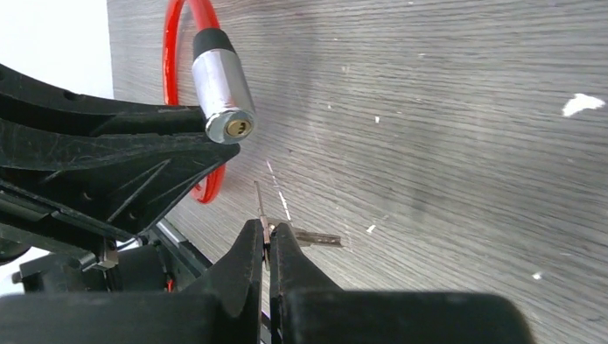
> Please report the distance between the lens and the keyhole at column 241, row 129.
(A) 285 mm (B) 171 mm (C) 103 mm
B
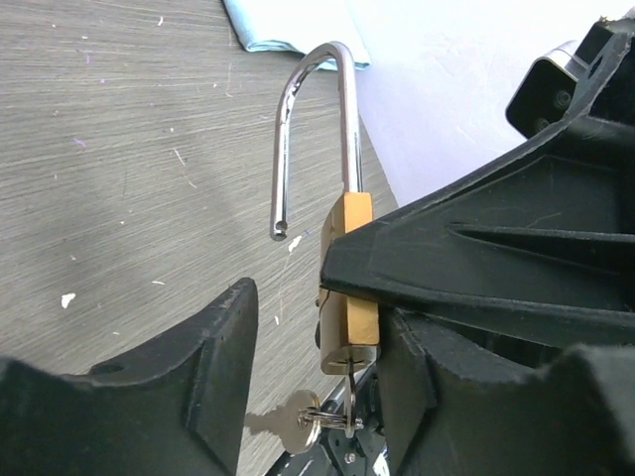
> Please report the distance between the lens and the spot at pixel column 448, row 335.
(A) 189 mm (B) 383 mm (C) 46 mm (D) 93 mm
D
